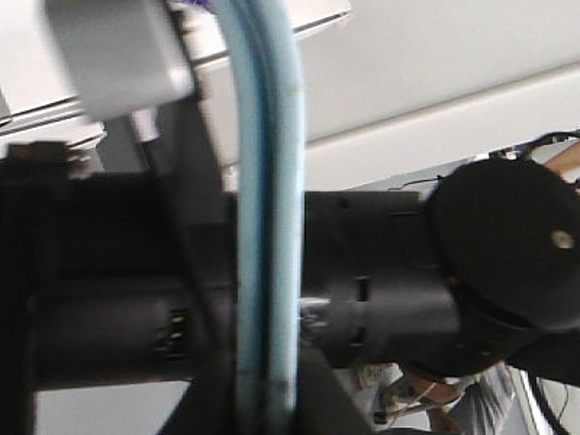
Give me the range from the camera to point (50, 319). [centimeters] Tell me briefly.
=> Measured from the camera, point (50, 319) is 18.4 cm away.
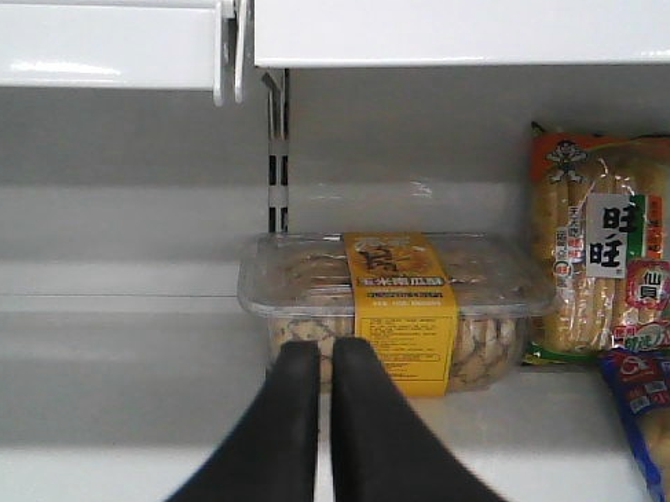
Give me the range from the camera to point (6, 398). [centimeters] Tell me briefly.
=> Measured from the camera, point (6, 398) is 52.8 cm away.
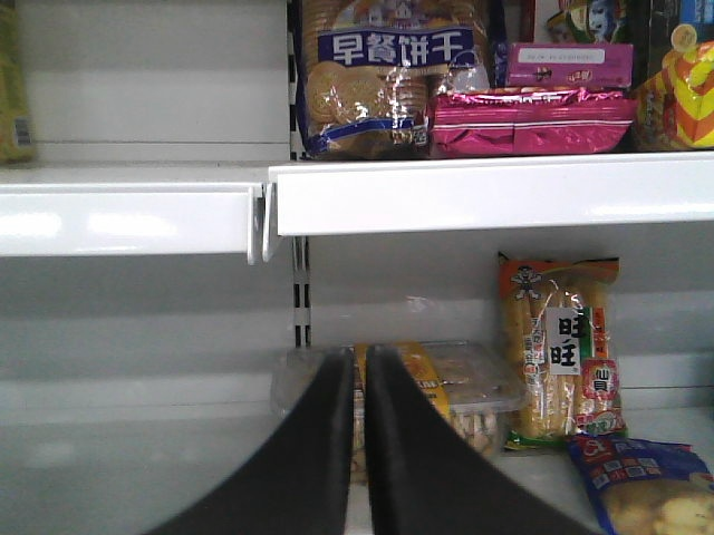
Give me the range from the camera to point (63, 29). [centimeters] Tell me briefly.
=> Measured from the camera, point (63, 29) is 55.8 cm away.
